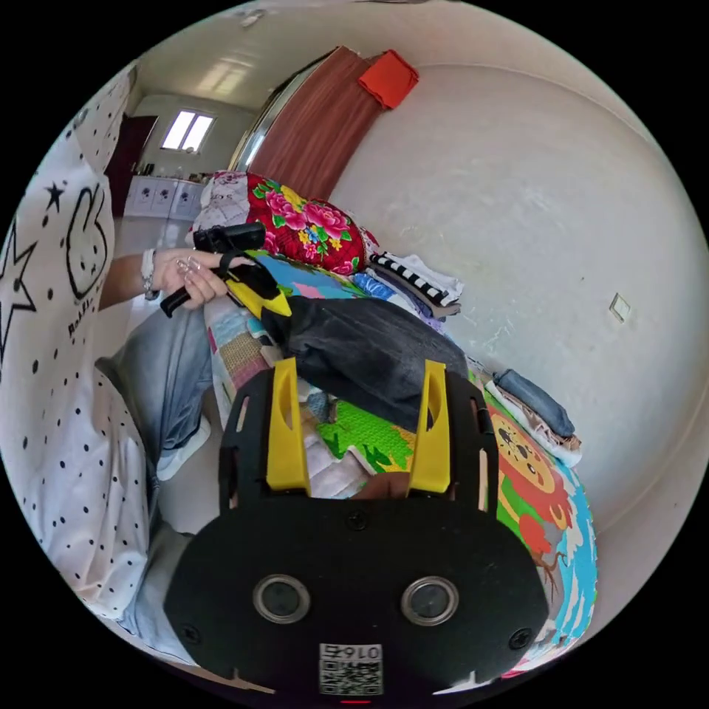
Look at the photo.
<question>which is nearer, pixel <196, 313> or pixel <317, 471></question>
<answer>Pixel <317, 471></answer>
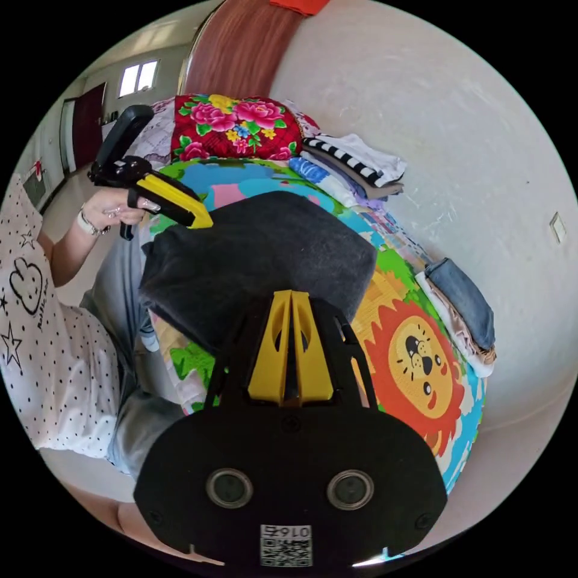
<question>which is nearer, pixel <256, 372> or pixel <213, 197></question>
<answer>Pixel <256, 372></answer>
